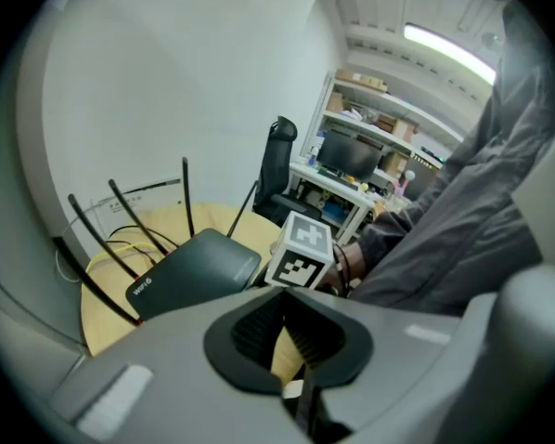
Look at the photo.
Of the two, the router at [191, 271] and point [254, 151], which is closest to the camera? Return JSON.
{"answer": "router at [191, 271]"}
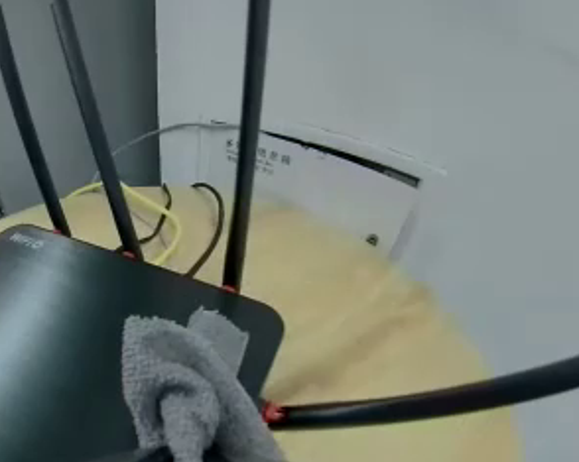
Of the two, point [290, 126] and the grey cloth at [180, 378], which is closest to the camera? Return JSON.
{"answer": "grey cloth at [180, 378]"}
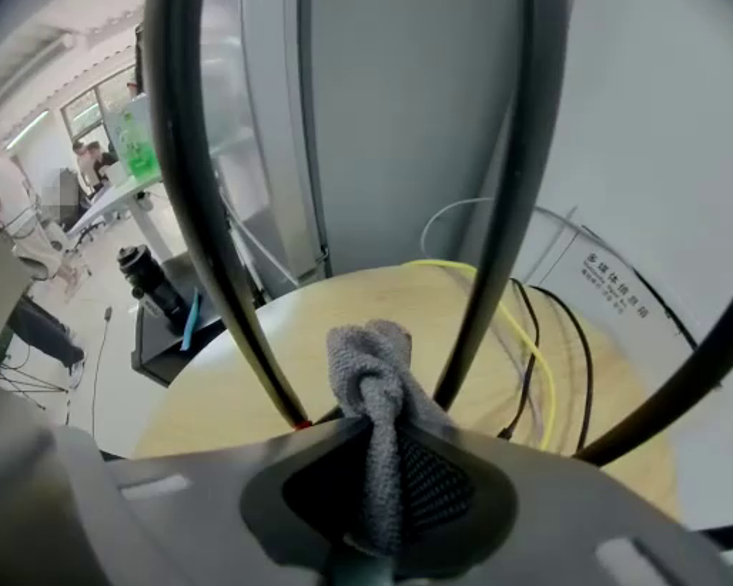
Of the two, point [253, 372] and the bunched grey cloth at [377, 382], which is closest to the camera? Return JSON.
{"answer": "bunched grey cloth at [377, 382]"}
